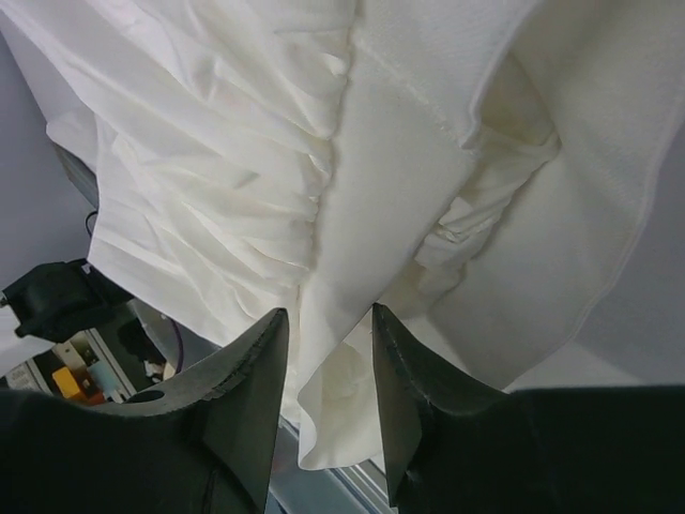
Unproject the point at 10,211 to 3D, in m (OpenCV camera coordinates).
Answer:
(-0.543, -0.079, 0.678)

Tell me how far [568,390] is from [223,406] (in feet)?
0.18

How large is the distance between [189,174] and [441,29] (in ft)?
0.40

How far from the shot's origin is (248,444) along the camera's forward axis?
0.08 meters

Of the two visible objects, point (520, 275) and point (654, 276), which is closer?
point (654, 276)

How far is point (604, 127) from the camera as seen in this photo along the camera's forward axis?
9.3 centimetres

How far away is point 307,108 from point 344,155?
0.02 metres

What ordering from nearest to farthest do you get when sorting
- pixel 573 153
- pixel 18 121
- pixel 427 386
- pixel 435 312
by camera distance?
pixel 427 386, pixel 573 153, pixel 435 312, pixel 18 121

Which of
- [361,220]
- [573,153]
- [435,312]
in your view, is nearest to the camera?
[573,153]

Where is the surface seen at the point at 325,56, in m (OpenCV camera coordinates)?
(-0.004, -0.049, 0.101)

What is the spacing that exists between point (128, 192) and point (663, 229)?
26.8 centimetres

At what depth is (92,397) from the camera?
229.3 cm

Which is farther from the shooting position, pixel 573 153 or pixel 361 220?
pixel 361 220

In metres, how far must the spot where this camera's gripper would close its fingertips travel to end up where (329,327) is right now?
0.01

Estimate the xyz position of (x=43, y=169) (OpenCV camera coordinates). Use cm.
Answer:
(-48.9, -14.7, 67.9)

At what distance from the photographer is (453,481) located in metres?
0.05

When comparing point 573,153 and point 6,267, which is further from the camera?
point 6,267

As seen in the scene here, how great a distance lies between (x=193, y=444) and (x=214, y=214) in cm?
11.2

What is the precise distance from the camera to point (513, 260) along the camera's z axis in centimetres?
13.1

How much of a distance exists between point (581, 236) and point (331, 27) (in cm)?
8.1

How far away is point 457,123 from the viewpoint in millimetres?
91

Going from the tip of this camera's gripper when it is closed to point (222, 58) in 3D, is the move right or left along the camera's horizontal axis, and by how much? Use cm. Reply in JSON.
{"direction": "left", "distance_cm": 2.9}

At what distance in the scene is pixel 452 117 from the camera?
0.300ft

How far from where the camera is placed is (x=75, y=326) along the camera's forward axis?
503 millimetres

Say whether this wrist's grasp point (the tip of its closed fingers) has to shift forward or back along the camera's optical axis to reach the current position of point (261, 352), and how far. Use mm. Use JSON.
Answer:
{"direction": "back", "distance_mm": 49}

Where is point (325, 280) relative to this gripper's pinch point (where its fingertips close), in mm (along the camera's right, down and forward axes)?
(-1, -12, 2)

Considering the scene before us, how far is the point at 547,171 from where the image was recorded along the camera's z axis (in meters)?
0.11
